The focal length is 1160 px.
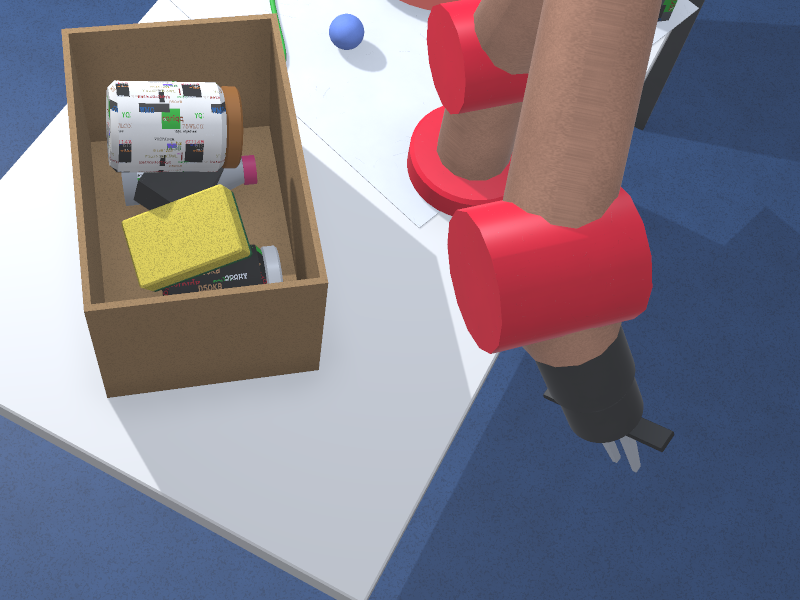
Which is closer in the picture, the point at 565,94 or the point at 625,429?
the point at 565,94

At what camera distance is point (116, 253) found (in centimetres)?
115.8

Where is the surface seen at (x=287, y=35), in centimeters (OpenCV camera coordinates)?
(-12.8, -30.1, 132.1)

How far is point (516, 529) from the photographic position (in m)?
1.730

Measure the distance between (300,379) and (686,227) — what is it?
43.72 inches

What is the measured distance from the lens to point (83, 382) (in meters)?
1.091

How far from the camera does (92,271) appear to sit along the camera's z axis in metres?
1.007

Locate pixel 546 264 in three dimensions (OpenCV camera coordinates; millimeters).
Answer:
(97, -23, 768)

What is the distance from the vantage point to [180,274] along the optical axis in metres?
1.027

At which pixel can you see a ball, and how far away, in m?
[346,31], 1.287 m

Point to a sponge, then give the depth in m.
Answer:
[186, 238], 1.026 m

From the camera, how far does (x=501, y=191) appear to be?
120.5cm

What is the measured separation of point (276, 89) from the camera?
1.138 m

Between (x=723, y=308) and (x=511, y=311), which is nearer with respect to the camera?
(x=511, y=311)

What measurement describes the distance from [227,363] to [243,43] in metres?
0.314

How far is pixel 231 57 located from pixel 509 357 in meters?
0.865

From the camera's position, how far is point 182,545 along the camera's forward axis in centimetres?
166.4

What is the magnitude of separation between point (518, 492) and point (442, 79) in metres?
0.840
